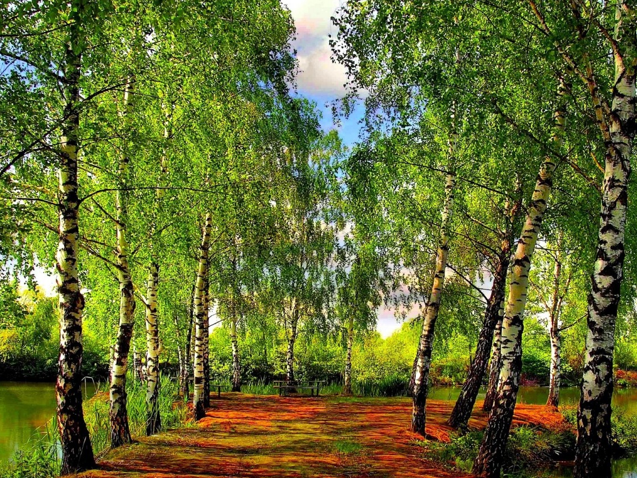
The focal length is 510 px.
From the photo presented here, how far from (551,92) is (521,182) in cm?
250

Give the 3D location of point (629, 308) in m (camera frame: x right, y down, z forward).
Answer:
(10.14, 2.30, 16.25)

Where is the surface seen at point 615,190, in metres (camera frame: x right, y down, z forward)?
(3.81, -0.61, 6.50)

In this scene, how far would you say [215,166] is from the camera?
1154 centimetres

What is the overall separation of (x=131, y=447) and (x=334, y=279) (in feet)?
53.9

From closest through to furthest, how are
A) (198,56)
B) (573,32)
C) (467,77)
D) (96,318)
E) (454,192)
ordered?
1. (573,32)
2. (467,77)
3. (198,56)
4. (454,192)
5. (96,318)

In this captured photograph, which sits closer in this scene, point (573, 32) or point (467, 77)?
point (573, 32)

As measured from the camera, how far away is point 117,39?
28.6 feet

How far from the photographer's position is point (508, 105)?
317 inches

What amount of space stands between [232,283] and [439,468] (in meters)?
9.70

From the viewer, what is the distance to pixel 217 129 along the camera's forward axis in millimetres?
12631

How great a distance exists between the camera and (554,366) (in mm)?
20851

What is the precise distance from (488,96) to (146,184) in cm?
635

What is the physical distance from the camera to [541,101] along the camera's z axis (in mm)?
8344

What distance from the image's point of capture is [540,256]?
21403 mm

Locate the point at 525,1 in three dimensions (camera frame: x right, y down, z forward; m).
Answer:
(2.97, -3.36, 7.46)

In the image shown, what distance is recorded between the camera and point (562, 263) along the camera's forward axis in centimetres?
2039

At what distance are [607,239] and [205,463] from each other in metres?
7.59

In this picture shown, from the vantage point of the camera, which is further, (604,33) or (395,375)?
(395,375)

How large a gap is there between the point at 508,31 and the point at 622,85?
7.11ft

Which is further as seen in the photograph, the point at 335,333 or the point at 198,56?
the point at 335,333

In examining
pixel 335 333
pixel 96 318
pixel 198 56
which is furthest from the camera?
pixel 335 333

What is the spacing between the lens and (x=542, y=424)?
15.9 meters
